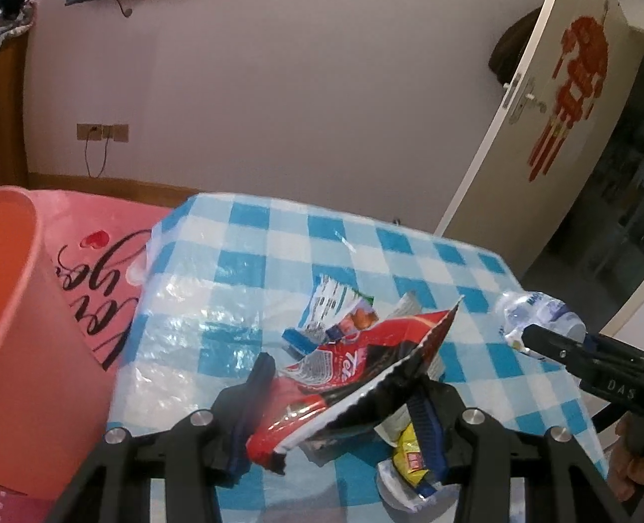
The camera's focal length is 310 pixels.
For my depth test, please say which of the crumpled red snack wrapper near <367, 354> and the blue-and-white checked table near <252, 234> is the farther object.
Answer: It would be the blue-and-white checked table.
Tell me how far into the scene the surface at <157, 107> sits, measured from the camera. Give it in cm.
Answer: Approximately 114.5cm.
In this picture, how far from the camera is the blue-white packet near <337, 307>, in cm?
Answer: Close to 29.5cm.
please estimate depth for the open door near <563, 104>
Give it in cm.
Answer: 88.3cm.
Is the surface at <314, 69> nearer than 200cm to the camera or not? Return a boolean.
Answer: True
